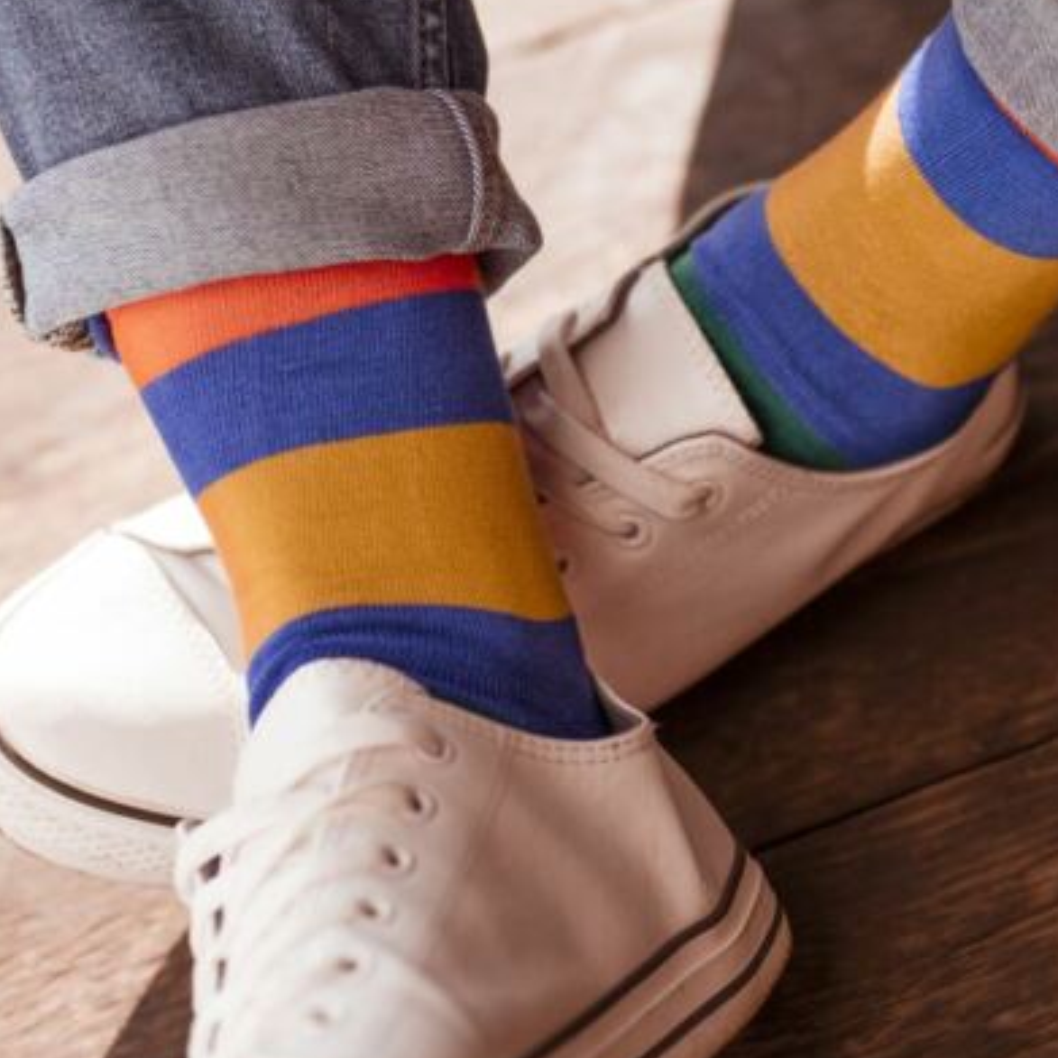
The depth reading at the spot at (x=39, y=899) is 34.0 inches.
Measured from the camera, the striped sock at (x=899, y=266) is 31.2 inches away.
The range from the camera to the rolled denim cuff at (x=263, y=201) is 29.5 inches.
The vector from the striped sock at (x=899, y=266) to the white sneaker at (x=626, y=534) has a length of 4.0 inches.
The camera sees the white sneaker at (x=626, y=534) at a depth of 32.5 inches.
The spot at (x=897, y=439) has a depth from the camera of 32.7 inches.
